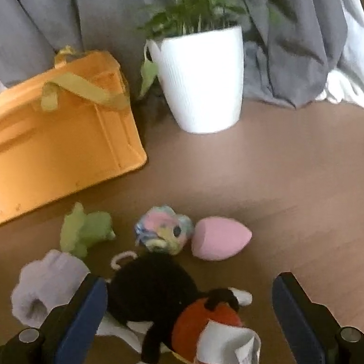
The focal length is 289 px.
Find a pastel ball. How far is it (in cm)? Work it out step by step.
Position in the image: (161, 229)
Edges: (139, 218), (187, 243)
Apparent span = √((187 − 139)² + (243 − 218)²) = 54 px
True span ≈ 4.8 cm
Depth = focal length × true span ÷ apparent span = 289 × 4.8 ÷ 54 = 25.7 cm
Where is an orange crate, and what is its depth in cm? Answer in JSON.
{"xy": [44, 159], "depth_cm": 32.4}
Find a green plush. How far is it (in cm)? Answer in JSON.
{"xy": [86, 231], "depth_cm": 26.9}
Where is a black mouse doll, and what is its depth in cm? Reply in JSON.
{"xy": [171, 308], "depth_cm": 16.9}
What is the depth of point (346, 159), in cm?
32.9
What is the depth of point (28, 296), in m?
0.190
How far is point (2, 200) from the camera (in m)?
0.333
